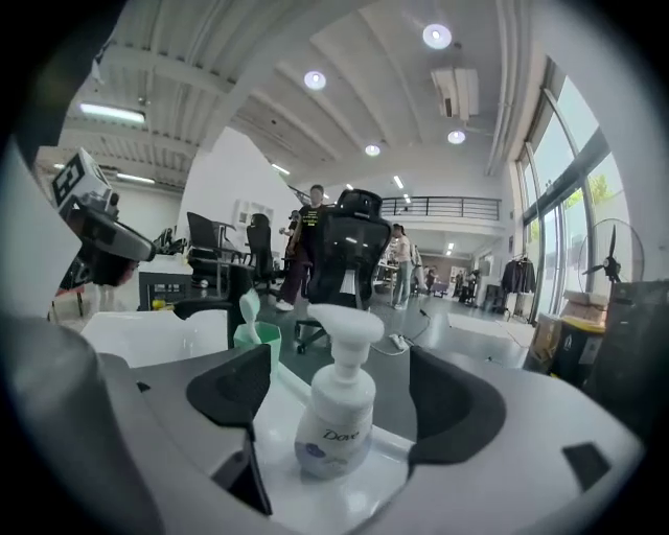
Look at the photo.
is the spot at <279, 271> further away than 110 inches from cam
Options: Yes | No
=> No
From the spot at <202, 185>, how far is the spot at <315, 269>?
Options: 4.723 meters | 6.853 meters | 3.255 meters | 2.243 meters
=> 3.255 meters
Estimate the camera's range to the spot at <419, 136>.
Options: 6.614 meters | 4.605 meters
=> 4.605 meters
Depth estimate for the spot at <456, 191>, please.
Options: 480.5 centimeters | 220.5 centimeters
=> 480.5 centimeters
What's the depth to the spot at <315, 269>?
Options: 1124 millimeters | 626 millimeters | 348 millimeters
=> 1124 millimeters
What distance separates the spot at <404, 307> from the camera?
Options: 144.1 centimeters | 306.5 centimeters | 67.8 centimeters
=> 306.5 centimeters
